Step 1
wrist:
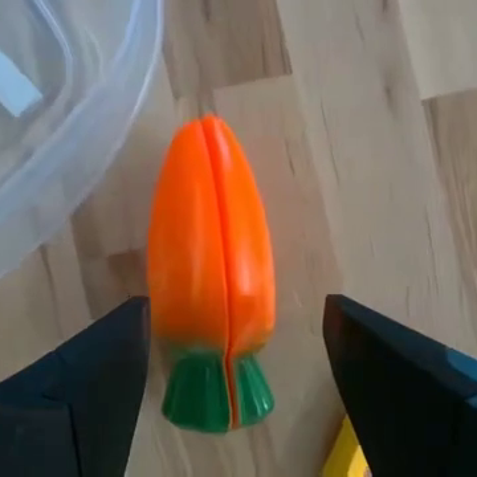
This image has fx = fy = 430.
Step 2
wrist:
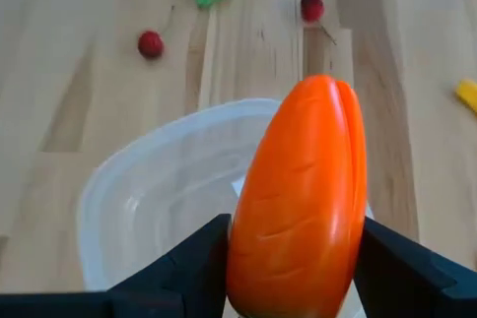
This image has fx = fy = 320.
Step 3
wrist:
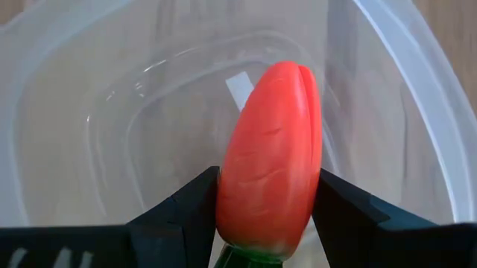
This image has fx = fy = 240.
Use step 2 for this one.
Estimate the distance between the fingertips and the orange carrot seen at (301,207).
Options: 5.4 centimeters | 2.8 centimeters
2.8 centimeters

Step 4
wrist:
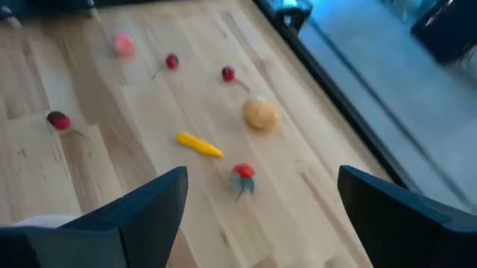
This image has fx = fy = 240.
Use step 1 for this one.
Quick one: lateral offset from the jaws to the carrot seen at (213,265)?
0.7 centimeters left

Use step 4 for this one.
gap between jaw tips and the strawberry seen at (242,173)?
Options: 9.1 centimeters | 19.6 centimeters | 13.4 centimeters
19.6 centimeters

